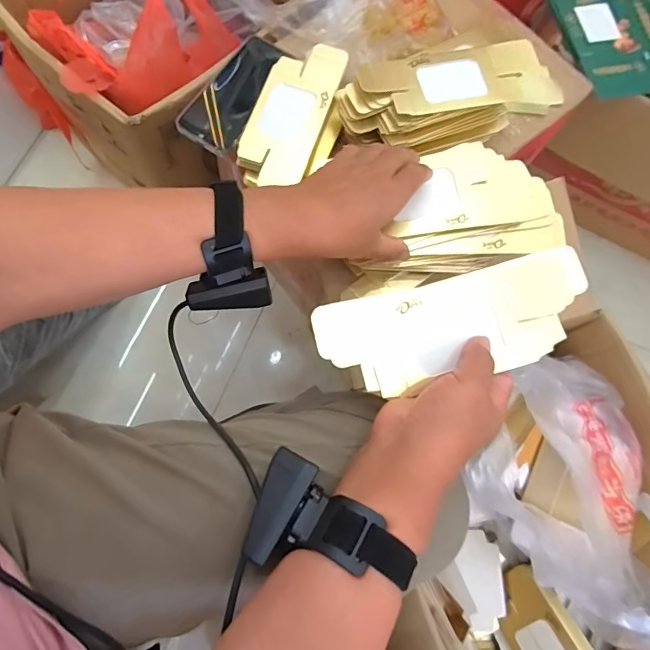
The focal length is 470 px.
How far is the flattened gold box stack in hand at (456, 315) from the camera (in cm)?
37.7
